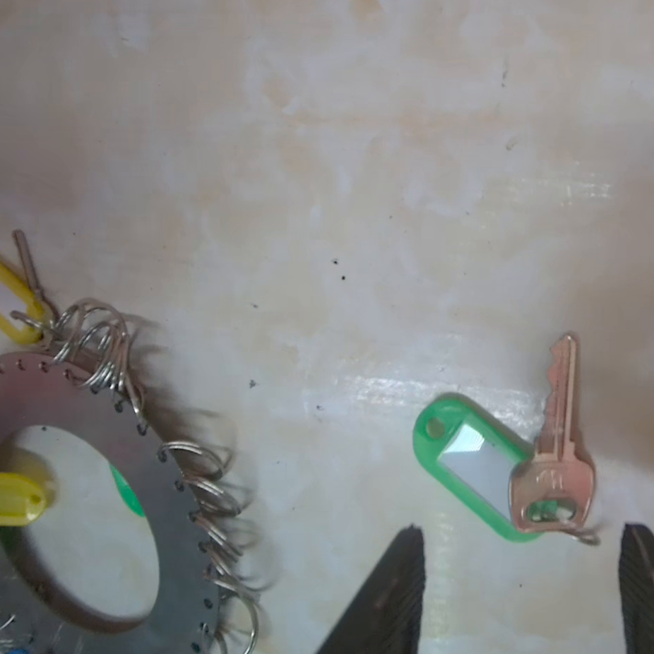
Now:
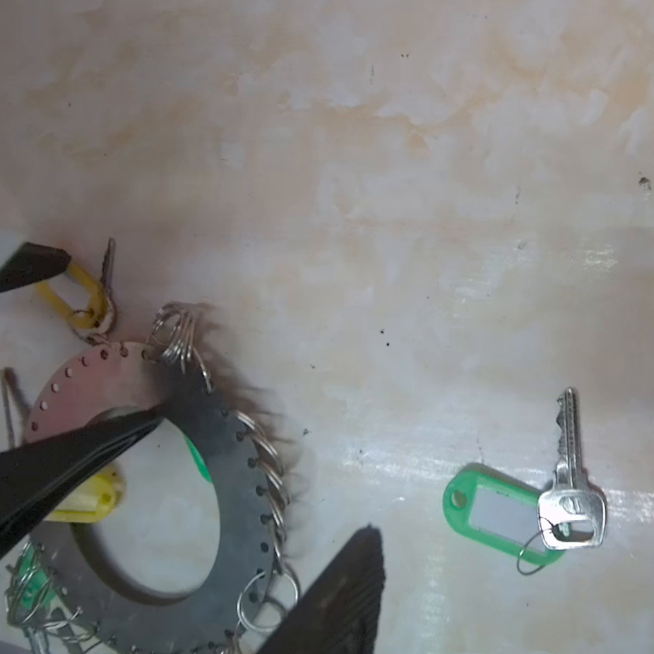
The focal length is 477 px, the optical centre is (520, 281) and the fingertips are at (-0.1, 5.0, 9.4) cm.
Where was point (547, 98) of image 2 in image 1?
out of view
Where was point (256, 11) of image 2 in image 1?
out of view
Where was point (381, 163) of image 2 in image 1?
[323, 35]
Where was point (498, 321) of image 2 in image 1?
[482, 247]
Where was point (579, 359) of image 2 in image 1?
[585, 294]
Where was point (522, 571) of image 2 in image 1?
[511, 547]
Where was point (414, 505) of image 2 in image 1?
[385, 473]
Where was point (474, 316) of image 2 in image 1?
[451, 240]
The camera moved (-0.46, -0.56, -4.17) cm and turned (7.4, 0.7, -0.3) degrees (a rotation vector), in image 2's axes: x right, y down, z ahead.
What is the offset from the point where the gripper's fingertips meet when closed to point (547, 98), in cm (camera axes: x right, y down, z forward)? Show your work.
Same point in image 1: out of view, so can't triangulate
Estimated depth: about 17.3 cm
Right of the camera: about 1.0 cm
Down from the camera: about -6.2 cm
Offset = (right, down, depth) - fingertips = (1.0, -6.2, 17.3) - (-0.1, 5.0, 9.4) = (1.1, -11.2, 7.9) cm
Between the fingers? no
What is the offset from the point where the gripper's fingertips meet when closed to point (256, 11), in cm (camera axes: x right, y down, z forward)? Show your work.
Same point in image 1: out of view, so can't triangulate
Estimated depth: about 20.2 cm
Right of the camera: about -11.3 cm
Down from the camera: about -10.8 cm
Offset = (right, down, depth) - fingertips = (-11.3, -10.8, 20.2) - (-0.1, 5.0, 9.4) = (-11.2, -15.8, 10.8) cm
Between the fingers? no
